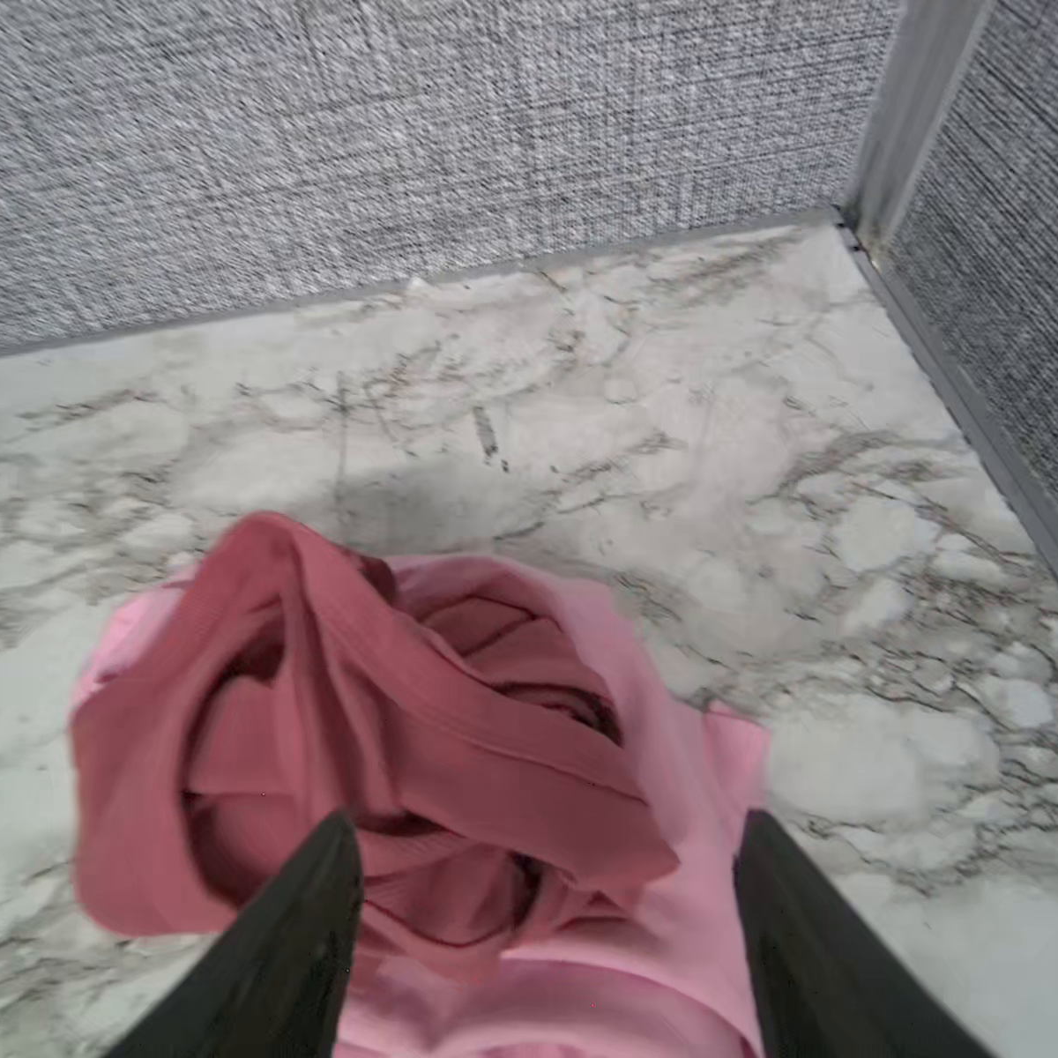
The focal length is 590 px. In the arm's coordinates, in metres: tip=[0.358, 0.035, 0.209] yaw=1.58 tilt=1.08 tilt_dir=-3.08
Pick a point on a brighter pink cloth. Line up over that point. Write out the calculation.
Brighter pink cloth: pixel (644, 963)
Where the gripper would land: (578, 897)
Offset right in the image ≈ 0.021 m
Offset up in the image ≈ -0.015 m
Image right, in the arm's axes = (cos(yaw), sin(yaw)) = (cos(1.58), sin(1.58)) = (-0.009, 1.000)
Image up, in the arm's axes = (-sin(yaw), cos(yaw)) = (-1.000, -0.009)
Move = offset right · image right + offset up · image up = 0.021 · (-0.009, 1.000) + (-0.015) · (-1.000, -0.009) = (0.015, 0.021) m
Target = tip + move = (0.358, 0.035) + (0.015, 0.021) = (0.373, 0.056) m
Length of the move = √(0.015² + 0.021²) = 0.026 m
Lined up before the move (within 0.02 m)? 0.026 ≥ 0.02, so no
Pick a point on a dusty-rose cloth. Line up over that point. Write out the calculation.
Dusty-rose cloth: pixel (370, 716)
Where the gripper would land: (578, 897)
Offset right in the image ≈ -0.063 m
Offset up in the image ≈ 0.045 m
Image right, in the arm's axes = (cos(yaw), sin(yaw)) = (cos(1.58), sin(1.58)) = (-0.009, 1.000)
Image up, in the arm's axes = (-sin(yaw), cos(yaw)) = (-1.000, -0.009)
Move = offset right · image right + offset up · image up = -0.063 · (-0.009, 1.000) + 0.045 · (-1.000, -0.009) = (-0.044, -0.063) m
Target = tip + move = (0.358, 0.035) + (-0.044, -0.063) = (0.314, -0.028) m
Length of the move = √((-0.044)² + (-0.063)²) = 0.077 m
Lined up before the move (within 0.02 m)? 0.077 ≥ 0.02, so no
